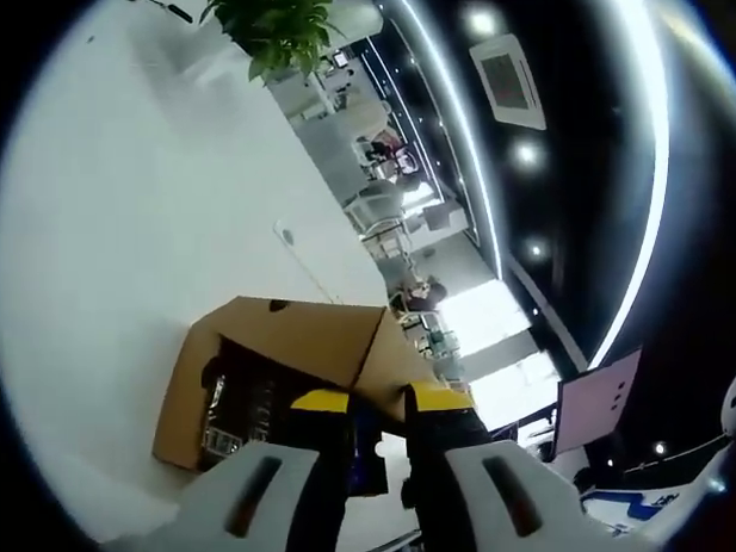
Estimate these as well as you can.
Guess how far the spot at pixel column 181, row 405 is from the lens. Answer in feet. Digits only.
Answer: 0.5
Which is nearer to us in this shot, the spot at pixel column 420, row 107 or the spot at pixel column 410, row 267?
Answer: spot at pixel column 410, row 267
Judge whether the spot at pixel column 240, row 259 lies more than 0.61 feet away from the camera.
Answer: yes
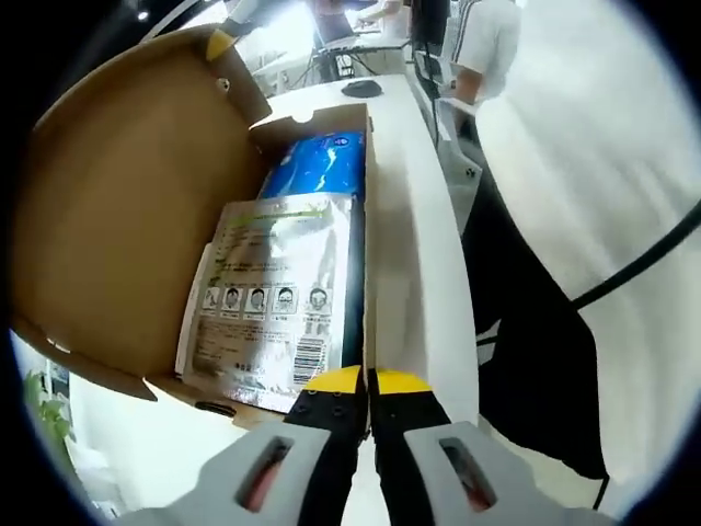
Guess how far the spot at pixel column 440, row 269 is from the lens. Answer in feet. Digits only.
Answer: 0.7
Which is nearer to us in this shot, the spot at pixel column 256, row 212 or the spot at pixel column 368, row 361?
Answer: spot at pixel column 368, row 361
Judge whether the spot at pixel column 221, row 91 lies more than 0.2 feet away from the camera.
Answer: yes
